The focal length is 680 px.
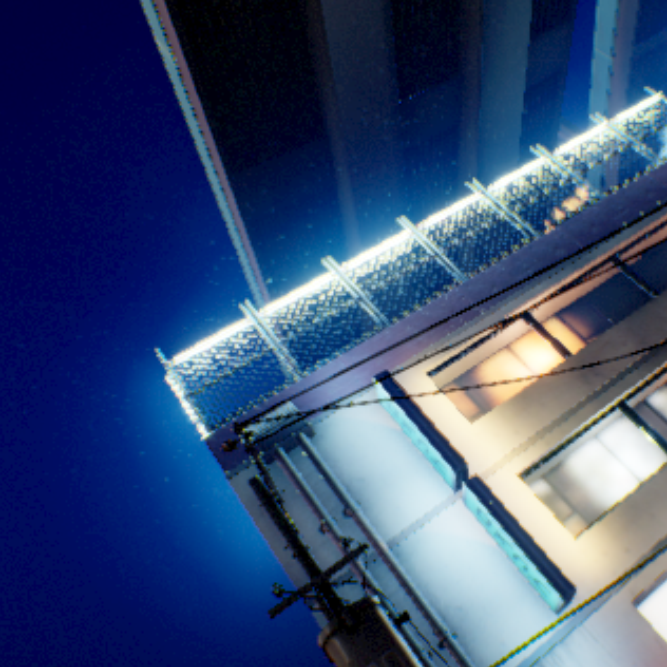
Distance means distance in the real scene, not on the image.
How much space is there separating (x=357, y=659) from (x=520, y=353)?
918 centimetres

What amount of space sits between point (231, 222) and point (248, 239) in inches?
60.7

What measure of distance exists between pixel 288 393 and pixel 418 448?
3042 millimetres

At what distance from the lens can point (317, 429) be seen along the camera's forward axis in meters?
13.6

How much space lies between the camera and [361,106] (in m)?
25.7

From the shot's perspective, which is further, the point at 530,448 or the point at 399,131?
the point at 399,131

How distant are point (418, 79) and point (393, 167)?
379 cm

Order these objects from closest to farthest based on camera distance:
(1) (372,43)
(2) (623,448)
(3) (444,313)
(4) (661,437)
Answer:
(4) (661,437) → (2) (623,448) → (3) (444,313) → (1) (372,43)

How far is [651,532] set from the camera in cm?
1121

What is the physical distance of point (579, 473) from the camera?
43.2 ft

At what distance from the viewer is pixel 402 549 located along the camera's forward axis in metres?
11.9

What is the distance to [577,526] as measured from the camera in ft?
41.1

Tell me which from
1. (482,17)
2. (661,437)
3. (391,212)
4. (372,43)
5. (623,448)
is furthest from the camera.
(391,212)

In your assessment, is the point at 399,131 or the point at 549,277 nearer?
the point at 549,277

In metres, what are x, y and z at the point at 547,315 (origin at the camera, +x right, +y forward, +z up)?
(5.23, 15.67, 0.42)

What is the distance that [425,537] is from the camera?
11.9 m

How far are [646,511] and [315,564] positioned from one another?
20.5 feet

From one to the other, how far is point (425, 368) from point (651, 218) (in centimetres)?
706

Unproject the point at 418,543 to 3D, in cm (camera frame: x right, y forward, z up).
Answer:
(160, 1188, -378)

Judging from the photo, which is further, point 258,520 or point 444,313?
point 444,313

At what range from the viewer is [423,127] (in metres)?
29.8

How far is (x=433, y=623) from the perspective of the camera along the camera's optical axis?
10.7 m

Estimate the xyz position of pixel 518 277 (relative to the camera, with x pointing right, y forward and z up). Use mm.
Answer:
(4354, 15221, 1284)
